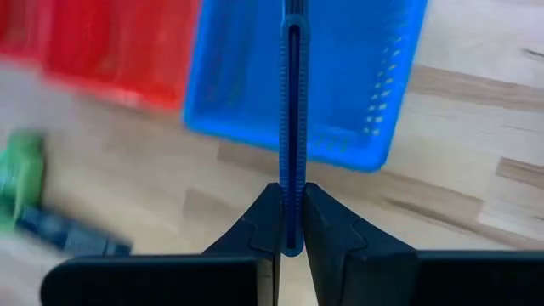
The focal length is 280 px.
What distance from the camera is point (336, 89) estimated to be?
19.3 cm

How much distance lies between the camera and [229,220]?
224 millimetres

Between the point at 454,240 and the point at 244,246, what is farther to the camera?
the point at 454,240

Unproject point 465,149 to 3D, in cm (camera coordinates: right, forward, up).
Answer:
(12.5, 17.7, 0.3)

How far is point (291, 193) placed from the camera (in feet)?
0.31

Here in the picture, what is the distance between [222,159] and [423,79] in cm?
15.4

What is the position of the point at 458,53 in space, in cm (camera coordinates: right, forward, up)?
(11.9, 17.4, 6.3)

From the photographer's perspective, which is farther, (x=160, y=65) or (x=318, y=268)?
(x=160, y=65)

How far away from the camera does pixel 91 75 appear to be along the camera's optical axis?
0.21 metres

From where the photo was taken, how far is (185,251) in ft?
0.78

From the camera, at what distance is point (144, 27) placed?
22.7cm

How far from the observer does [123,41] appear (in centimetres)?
23.1

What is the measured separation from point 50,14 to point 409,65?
224 millimetres

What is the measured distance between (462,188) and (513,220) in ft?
0.11

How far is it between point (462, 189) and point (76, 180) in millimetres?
323

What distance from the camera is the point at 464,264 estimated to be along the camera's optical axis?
35 millimetres

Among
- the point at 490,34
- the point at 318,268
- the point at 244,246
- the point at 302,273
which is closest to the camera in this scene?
the point at 244,246

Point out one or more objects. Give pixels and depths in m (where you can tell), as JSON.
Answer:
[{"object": "thin dark-blue razor", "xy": [293, 102]}, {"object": "blue basket", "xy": [340, 77], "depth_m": 0.192}]
